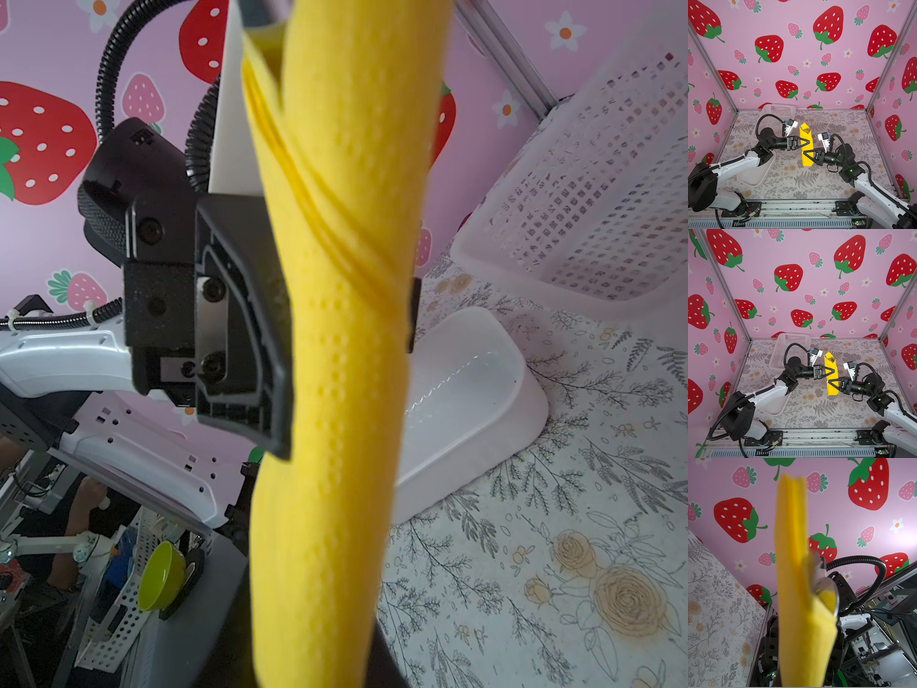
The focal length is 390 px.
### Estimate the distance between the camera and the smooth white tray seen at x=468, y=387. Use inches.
About 19.1 in

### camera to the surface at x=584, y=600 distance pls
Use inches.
About 11.6 in

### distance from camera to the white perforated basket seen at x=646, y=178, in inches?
About 18.2 in

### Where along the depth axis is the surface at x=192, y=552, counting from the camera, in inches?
About 30.0 in

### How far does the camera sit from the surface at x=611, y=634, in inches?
About 10.8 in

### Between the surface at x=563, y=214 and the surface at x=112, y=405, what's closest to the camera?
The surface at x=112, y=405

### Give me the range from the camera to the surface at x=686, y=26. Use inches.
About 17.4 in

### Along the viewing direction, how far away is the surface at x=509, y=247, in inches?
About 19.2 in

